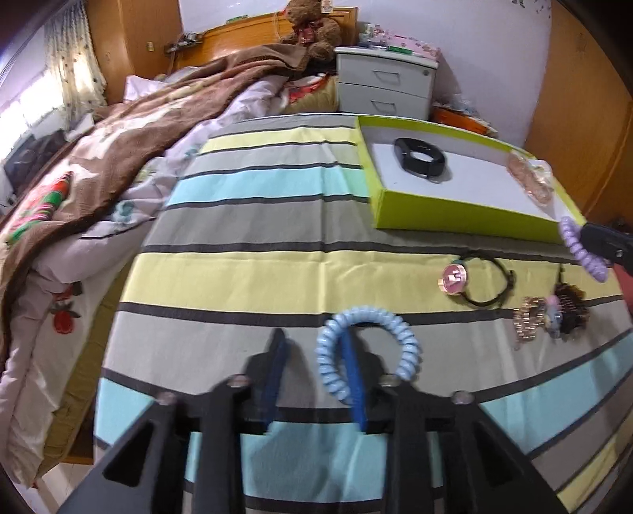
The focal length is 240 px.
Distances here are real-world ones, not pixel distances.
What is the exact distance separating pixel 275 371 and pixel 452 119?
1.281 metres

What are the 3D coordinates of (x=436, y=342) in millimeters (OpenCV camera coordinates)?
(70, 40, 121)

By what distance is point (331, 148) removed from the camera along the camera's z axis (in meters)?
0.237

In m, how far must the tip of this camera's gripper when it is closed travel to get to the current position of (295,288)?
0.030

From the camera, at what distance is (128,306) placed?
0.137 m

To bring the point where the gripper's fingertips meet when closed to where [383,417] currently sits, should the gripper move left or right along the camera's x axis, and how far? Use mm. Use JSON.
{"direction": "right", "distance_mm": 22}

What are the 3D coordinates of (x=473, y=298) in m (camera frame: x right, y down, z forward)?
(0.106, 0.017, 0.135)

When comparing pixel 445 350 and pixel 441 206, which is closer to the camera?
pixel 445 350

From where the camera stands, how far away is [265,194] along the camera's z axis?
19.4 centimetres

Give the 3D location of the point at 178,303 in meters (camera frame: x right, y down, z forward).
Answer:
(-0.086, 0.020, 0.139)

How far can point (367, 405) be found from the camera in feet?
0.226

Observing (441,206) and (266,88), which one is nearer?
(441,206)

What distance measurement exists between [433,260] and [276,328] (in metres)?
0.111

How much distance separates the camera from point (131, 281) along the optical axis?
0.489 feet

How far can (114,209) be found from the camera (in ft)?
1.018

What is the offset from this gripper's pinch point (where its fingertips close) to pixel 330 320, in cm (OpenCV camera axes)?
(1.0, -0.9, 0.1)

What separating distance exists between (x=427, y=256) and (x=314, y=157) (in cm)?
14.9

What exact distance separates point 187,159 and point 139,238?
174 mm

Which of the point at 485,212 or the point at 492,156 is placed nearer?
the point at 485,212

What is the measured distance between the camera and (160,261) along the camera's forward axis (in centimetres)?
15.8

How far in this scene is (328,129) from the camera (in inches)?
10.56

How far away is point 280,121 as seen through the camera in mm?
293

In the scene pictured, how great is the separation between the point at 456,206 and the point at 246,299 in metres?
0.151

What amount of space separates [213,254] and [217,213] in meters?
0.044

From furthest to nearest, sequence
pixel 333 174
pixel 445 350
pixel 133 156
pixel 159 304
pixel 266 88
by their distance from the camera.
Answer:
pixel 266 88
pixel 133 156
pixel 333 174
pixel 159 304
pixel 445 350

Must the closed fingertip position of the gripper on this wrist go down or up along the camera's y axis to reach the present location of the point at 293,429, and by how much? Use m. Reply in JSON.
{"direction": "down", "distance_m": 0.041}

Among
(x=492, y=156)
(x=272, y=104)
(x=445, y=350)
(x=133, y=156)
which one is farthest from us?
(x=272, y=104)
